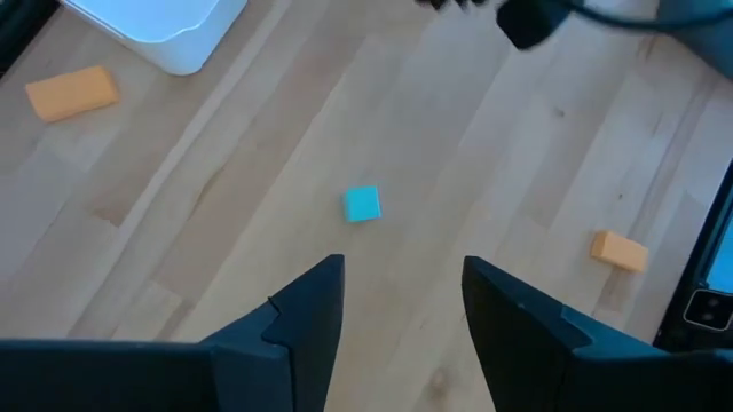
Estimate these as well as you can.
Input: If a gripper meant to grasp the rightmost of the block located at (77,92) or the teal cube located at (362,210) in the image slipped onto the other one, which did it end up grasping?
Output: The block
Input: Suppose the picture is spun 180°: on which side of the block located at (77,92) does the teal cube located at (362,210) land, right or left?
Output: Left
